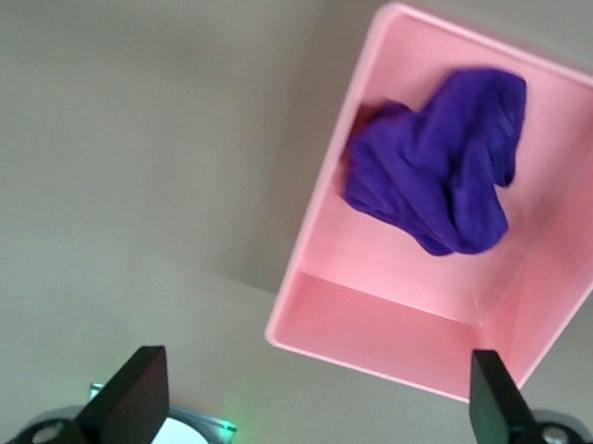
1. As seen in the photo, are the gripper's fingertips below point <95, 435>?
no
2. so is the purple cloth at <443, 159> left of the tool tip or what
no
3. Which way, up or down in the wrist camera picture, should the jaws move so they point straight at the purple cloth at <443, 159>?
up
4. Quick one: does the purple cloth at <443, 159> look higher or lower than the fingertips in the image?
higher
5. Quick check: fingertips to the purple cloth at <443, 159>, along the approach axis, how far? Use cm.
29.3
